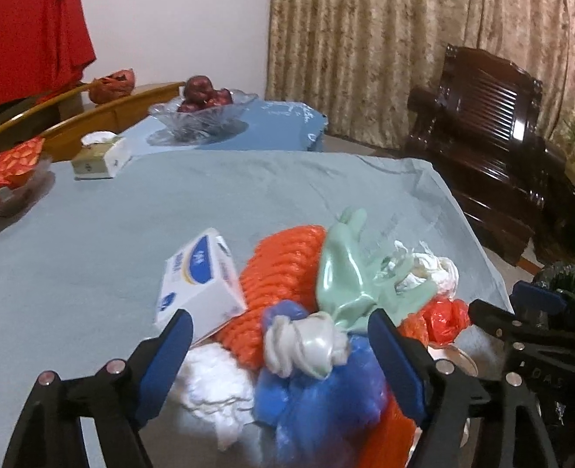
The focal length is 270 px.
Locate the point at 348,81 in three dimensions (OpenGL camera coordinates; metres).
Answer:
(0.496, 1.243, -1.895)

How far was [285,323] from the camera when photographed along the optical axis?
12.4 cm

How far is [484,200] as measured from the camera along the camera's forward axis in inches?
39.09

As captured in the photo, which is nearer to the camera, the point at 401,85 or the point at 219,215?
the point at 219,215

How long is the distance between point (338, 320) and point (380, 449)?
73mm

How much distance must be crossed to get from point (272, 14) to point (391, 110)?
1.421m

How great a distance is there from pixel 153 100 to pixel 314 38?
4.887ft

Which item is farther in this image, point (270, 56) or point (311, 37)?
point (270, 56)

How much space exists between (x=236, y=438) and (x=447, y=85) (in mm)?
1891

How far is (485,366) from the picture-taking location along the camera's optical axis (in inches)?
6.74

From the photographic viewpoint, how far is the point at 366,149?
1981 mm

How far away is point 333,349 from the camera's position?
0.117 m

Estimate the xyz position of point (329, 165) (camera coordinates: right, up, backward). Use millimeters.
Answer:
(69, 112, -426)

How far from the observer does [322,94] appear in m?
2.069

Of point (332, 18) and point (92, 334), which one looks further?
point (332, 18)

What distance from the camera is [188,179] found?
414 mm

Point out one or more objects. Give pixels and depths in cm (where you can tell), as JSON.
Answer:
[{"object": "blue bag", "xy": [314, 395], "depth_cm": 11.9}, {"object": "tissue box", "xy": [100, 160], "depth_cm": 41.2}, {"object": "glass fruit bowl", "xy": [203, 107]}, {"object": "grey-blue tablecloth", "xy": [83, 273], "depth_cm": 24.9}, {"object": "white box", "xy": [201, 282], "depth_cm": 16.6}]

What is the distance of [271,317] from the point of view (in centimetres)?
14.5
